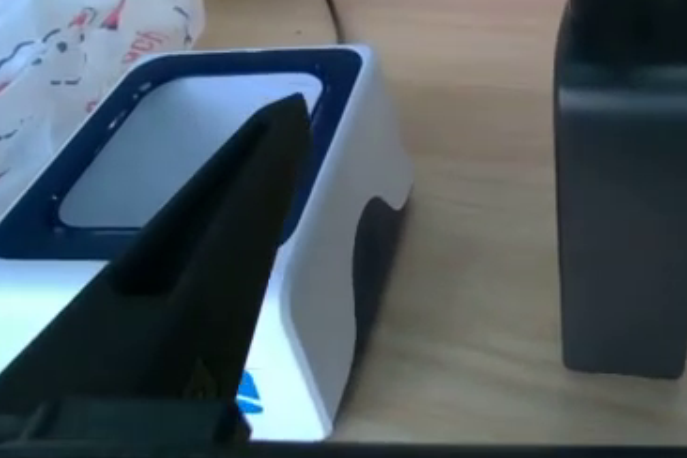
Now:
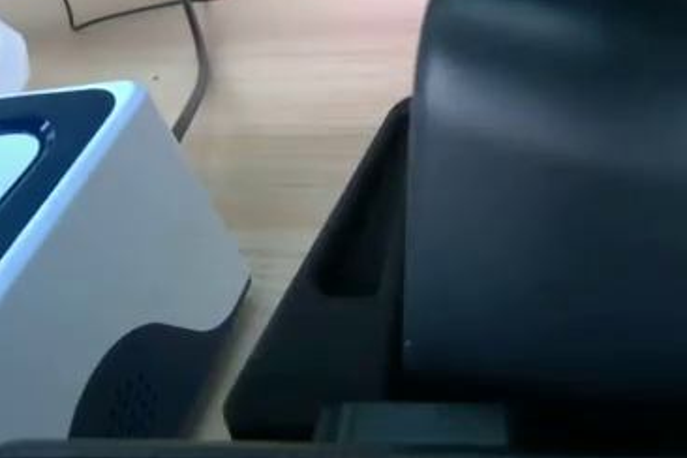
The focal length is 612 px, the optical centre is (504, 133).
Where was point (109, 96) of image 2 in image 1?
[357, 55]
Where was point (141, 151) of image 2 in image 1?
[375, 91]
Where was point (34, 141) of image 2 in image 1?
[316, 80]
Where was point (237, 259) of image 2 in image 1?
[409, 167]
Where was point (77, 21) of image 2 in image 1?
out of view
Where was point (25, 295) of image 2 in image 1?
[341, 166]
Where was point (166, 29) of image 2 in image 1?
out of view
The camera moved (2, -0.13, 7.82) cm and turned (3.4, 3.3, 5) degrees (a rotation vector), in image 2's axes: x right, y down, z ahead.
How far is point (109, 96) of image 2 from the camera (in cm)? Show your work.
Match in image 1: (357, 55)
Lens distortion: small
With the camera's turn undone = (357, 55) rotated by (-3.4, -3.3, -5) degrees = (315, 105)
Parallax in x = 315 - 109 = 206 px
Pixels from centre = 315 - 504 = -189 px
Depth = (focal length × move right - pixels from centre × move ahead) / parallax = (612 × 2 - (-189) × 7.82) / 206 = (1224 - (-1477.98)) / 206 = 2701.98 / 206 = 13.1 cm
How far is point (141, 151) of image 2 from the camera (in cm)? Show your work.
Match in image 1: (375, 91)
Lens distortion: small
With the camera's turn undone = (375, 91) rotated by (-3.4, -3.3, -5) degrees = (336, 140)
Parallax in x = 336 - 141 = 195 px
Pixels from centre = 336 - 504 = -168 px
Depth = (focal length × move right - pixels from centre × move ahead) / parallax = (612 × 2 - (-168) × 7.82) / 195 = (1224 - (-1313.76)) / 195 = 2537.76 / 195 = 13.0 cm
